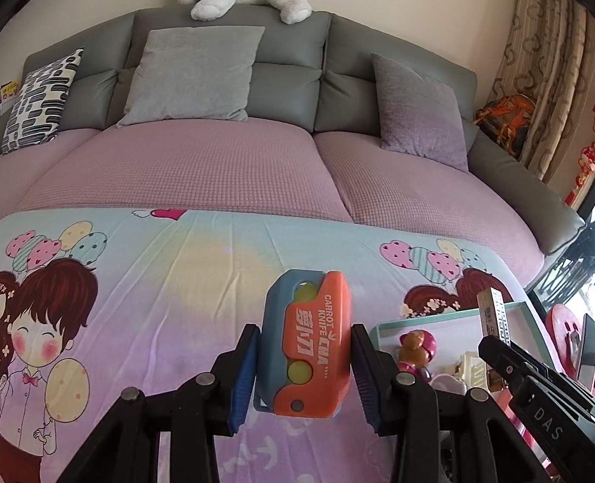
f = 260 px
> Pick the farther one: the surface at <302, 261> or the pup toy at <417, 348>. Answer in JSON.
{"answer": "surface at <302, 261>"}
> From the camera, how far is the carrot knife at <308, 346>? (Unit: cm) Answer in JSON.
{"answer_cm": 10}
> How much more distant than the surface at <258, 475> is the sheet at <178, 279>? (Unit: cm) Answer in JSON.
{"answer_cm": 12}
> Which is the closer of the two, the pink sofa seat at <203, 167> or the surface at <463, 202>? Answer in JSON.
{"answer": "pink sofa seat at <203, 167>"}
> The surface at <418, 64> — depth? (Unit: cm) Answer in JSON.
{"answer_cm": 78}
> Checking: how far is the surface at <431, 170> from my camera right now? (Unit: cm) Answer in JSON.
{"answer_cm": 68}
